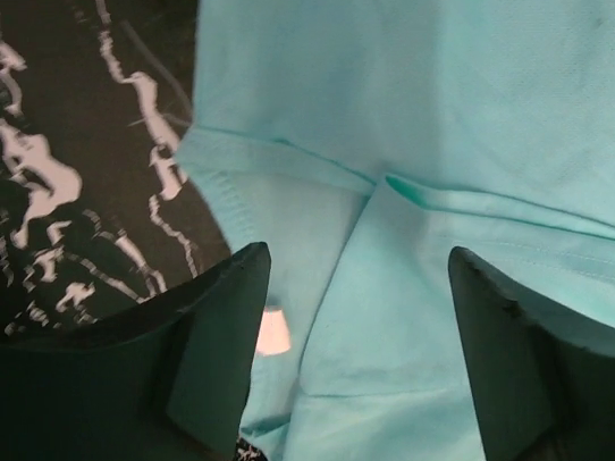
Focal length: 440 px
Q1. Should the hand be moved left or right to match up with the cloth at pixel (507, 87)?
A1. Right, no doubt.

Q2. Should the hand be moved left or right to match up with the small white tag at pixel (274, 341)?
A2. Left, no doubt.

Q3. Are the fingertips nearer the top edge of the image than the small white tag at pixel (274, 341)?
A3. Yes.

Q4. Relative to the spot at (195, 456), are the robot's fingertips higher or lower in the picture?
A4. The robot's fingertips are higher in the picture.

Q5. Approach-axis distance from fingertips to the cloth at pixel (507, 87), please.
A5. Still 6.1cm.

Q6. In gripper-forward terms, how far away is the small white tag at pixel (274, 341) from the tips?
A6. Close to 0.7cm.

